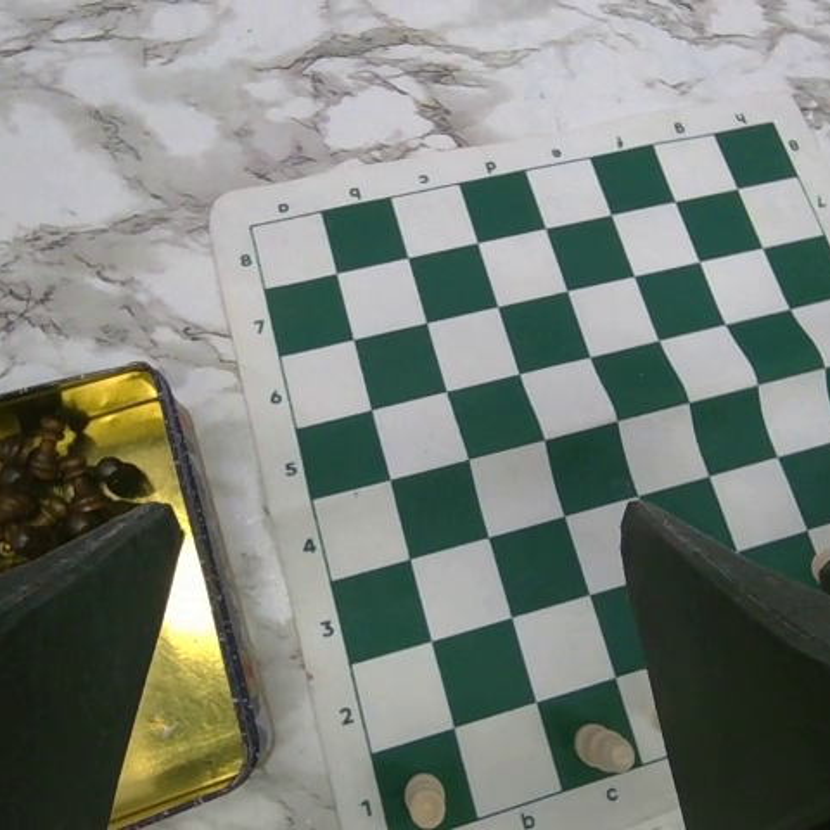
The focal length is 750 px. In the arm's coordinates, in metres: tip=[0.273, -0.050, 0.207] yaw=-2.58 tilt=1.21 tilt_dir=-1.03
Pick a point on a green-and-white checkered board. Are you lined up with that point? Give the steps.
Green-and-white checkered board: at (566, 324)
Spot straight below the gripper: (387, 612)
Gap right in the image ≈ 0.088 m
Gap up in the image ≈ 0.140 m
Image right, in the arm's axes = (cos(yaw), sin(yaw)) = (cos(-2.58), sin(-2.58)) = (-0.846, -0.533)
Image up, in the arm's axes = (-sin(yaw), cos(yaw)) = (0.533, -0.846)
Move = gap right * image right + gap up * image up = 0.088 * (-0.846, -0.533) + 0.140 * (0.533, -0.846) = (0.000, -0.165) m
Target = tip + move = (0.273, -0.050) + (0.000, -0.165) = (0.273, -0.215) m
Length of the move = sqrt(0.000^2 + (-0.165)^2) = 0.165 m
Lined up (within 0.02 m)? 0.165 >= 0.02, so no
